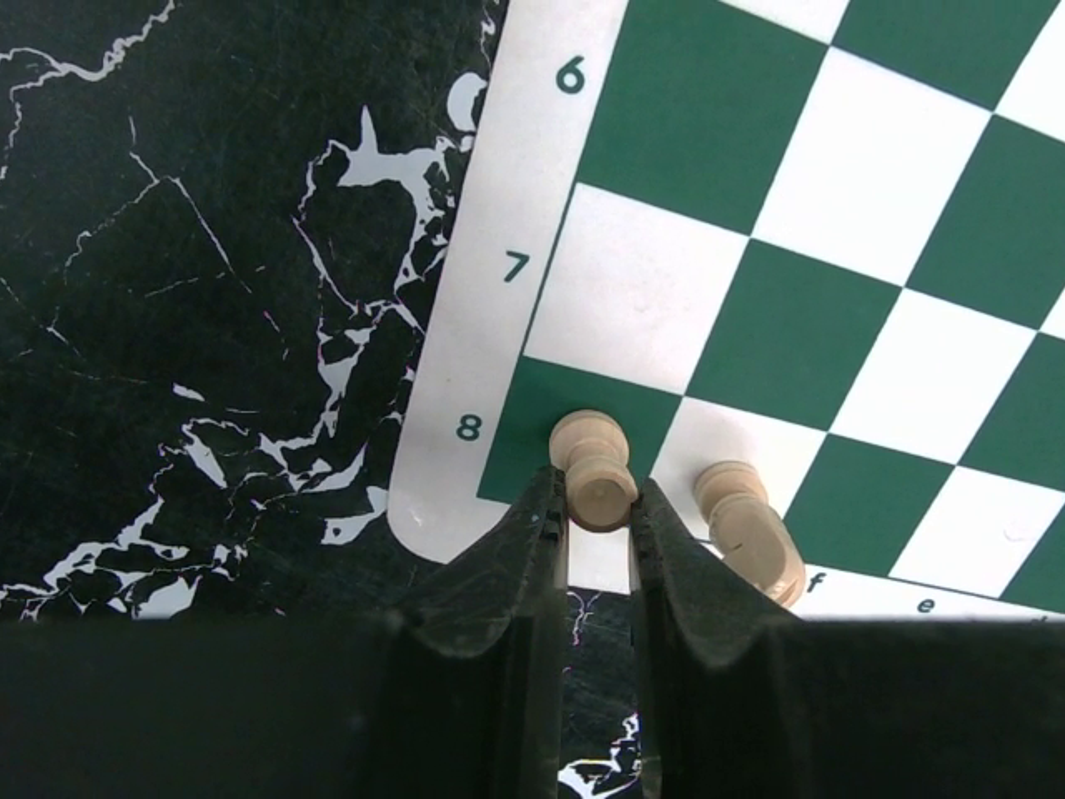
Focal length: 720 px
**camera to the tan pawn seen at (589,453) distance pls**
approx. 5.8 inches

**The tan pawn seen at (589,453): how wide?**
approx. 0.5 inches

**What's the camera depth reading for the board seen at (904,245)?**
approx. 5.9 inches

